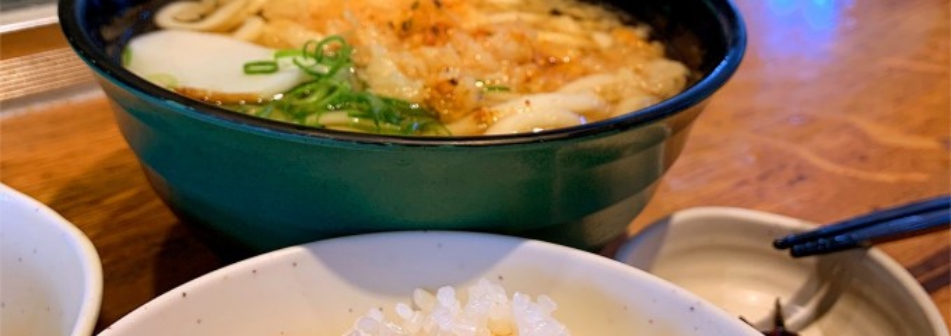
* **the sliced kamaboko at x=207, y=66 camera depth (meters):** 0.366
